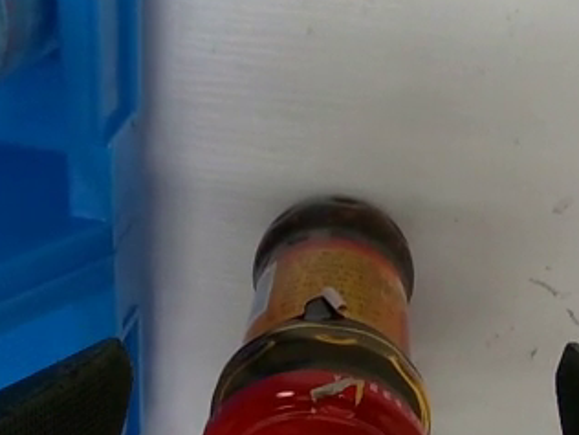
From where this photo was taken, how far away is point (330,118) in centimetres? Leave out the unit.
=> 28.8
From the camera's viewpoint, is point (217,237) closer in than point (339,285)? Answer yes or no.
=> no
Is point (151,377) nearer the camera than point (369,162), or is it the reverse?
=> point (369,162)
What's the distance to point (413,234) from the camera position in centimetres? Leave out the unit.
=> 30.5
What is the depth value of point (266,52) in centimetres? Leave out the unit.
=> 28.0
If you stretched a string from point (369,162) straight to point (266,52), how long would it be in centimetres? Leave out the unit.
=> 5.9
